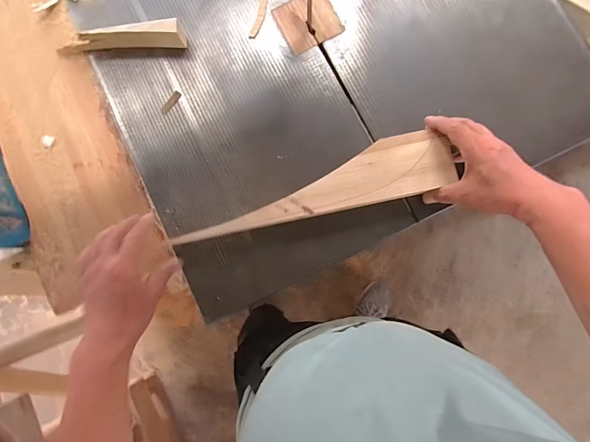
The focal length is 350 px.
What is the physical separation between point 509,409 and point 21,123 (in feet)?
2.371

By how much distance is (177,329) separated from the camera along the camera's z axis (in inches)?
53.10

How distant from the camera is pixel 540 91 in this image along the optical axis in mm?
517

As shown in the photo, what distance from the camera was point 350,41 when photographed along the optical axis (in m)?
0.522

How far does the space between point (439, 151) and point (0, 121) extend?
0.665 m

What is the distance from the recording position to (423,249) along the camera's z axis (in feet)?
4.541

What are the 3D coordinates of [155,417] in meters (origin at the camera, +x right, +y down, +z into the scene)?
(-0.476, 0.662, 1.172)

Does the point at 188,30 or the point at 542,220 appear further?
the point at 188,30

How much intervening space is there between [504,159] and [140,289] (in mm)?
442

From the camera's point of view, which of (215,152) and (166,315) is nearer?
(215,152)

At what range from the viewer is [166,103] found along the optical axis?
51.8 centimetres

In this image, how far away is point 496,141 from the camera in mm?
415

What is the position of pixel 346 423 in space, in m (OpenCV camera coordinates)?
(0.039, 0.155, 0.275)

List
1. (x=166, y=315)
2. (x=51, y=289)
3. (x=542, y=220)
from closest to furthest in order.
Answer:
1. (x=542, y=220)
2. (x=51, y=289)
3. (x=166, y=315)

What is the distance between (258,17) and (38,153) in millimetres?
407

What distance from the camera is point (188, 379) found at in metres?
1.341

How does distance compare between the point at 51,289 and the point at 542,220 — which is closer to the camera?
the point at 542,220

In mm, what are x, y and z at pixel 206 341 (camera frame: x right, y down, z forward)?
(-344, 461, 1331)

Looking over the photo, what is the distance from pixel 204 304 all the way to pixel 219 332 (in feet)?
2.950

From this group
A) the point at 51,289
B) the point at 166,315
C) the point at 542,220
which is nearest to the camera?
the point at 542,220

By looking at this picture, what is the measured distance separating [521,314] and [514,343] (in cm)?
11.5

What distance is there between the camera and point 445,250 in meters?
1.387

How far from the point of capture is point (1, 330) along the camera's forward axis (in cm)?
131.2
